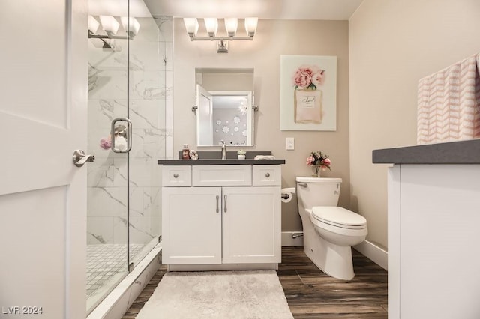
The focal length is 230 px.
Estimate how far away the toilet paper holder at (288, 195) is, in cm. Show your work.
Edge pixels: (287, 187), (287, 202)
Actual size: about 13.8 cm
Size in pixels = 202 - 187 = 15 px
Distance from the camera = focal length * actual size / size in pixels = 230 * 13.8 / 15 = 211.6 cm
